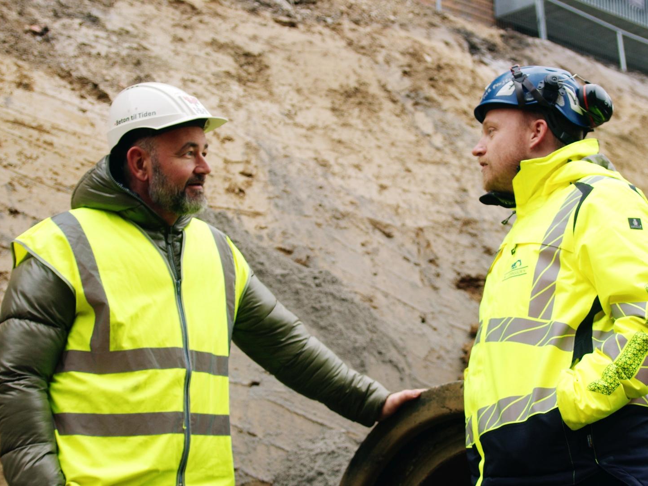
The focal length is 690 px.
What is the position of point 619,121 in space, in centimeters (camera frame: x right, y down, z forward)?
(491, -203, 1124)

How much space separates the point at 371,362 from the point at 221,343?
2729mm

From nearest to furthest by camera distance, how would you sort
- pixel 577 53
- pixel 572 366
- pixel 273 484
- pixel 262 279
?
pixel 572 366 → pixel 273 484 → pixel 262 279 → pixel 577 53

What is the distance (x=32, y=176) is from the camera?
580 cm

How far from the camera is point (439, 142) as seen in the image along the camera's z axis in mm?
8396

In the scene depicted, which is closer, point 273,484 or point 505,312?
point 505,312

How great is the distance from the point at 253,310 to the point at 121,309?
2.80 feet

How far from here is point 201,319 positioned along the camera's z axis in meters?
3.19

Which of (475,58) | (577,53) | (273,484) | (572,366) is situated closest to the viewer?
(572,366)

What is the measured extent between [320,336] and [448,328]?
1.30 m

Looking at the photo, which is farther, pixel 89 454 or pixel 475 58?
pixel 475 58

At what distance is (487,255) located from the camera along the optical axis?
7266 millimetres

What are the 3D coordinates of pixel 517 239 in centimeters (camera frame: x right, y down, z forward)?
(77, -1, 271)

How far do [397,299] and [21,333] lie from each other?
409cm

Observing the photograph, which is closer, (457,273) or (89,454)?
(89,454)

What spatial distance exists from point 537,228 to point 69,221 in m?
1.96

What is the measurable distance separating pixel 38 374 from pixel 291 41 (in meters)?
6.53

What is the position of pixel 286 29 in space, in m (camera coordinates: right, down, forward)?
(-0.46, -2.68, 8.67)

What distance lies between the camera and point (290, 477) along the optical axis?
4829 millimetres

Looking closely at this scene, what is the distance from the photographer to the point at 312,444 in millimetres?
5064

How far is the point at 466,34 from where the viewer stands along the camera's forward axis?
10.7 metres

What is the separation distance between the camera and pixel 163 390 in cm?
295

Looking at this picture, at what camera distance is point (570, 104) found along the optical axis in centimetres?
283
